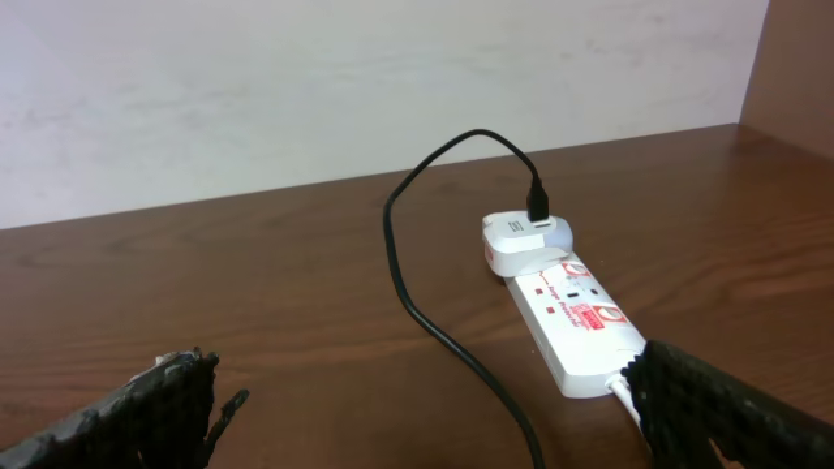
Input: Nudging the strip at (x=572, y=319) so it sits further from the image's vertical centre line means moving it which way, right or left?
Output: right
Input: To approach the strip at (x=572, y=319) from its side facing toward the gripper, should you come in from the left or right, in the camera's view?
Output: left
